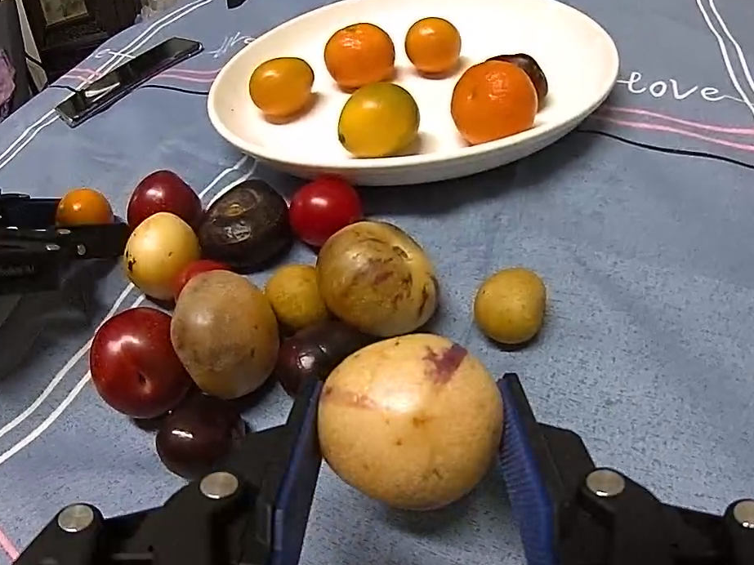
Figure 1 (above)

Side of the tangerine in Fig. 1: right.
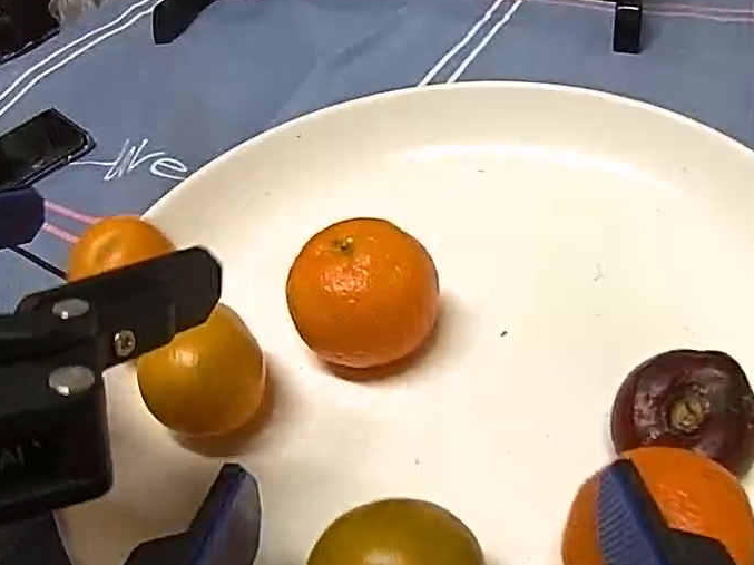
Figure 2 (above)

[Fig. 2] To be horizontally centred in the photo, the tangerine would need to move right.
